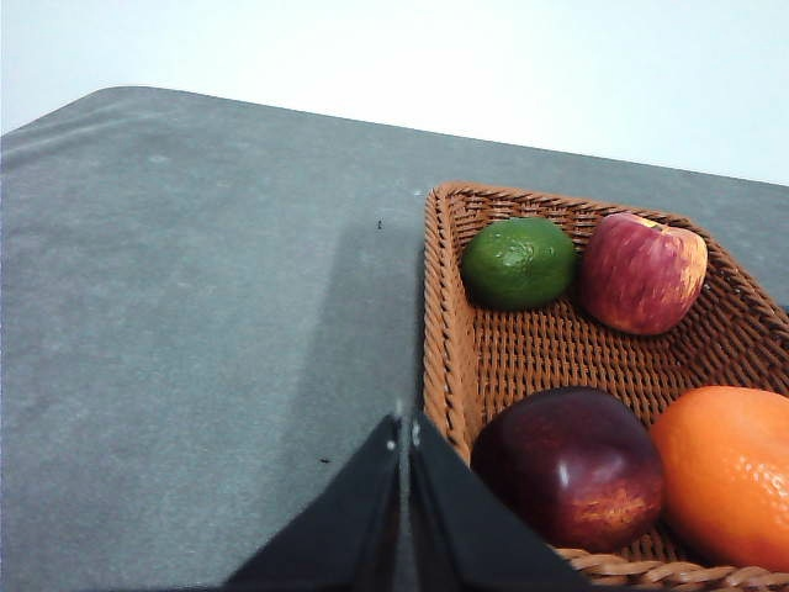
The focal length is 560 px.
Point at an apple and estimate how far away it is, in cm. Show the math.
Pixel: (642, 265)
Opposite edges: (625, 330), (656, 222)
Size in pixels = sqrt((656 - 625)^2 + (330 - 222)^2) = 112 px
Actual size: about 6.7 cm
Distance = focal length * actual size / size in pixels = 560 * 6.7 / 112 = 33.5 cm
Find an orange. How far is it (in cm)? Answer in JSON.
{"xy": [721, 437], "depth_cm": 21.5}
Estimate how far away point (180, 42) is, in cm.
67.3
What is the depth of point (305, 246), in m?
0.423
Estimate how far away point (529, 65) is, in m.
0.671
